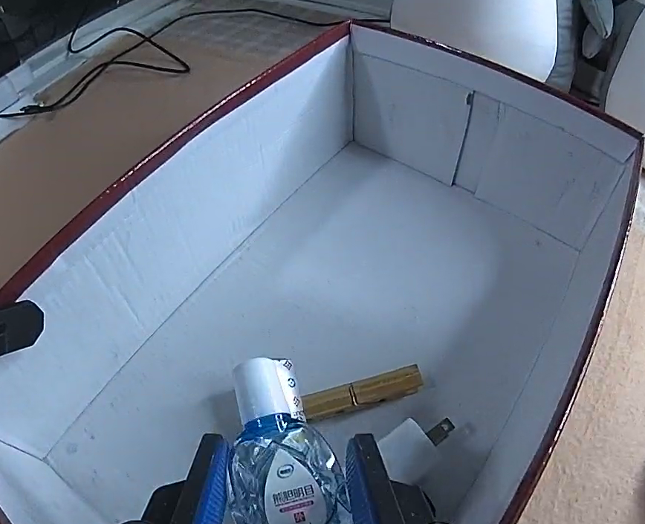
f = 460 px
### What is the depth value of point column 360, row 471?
9.6cm.

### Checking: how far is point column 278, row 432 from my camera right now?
11.0cm.

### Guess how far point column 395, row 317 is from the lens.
24.7cm.

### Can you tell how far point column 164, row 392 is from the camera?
22.2cm.

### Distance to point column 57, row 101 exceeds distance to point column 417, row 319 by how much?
17.9cm.

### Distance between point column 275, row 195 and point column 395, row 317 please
10.8cm.

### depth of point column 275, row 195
28.8cm.

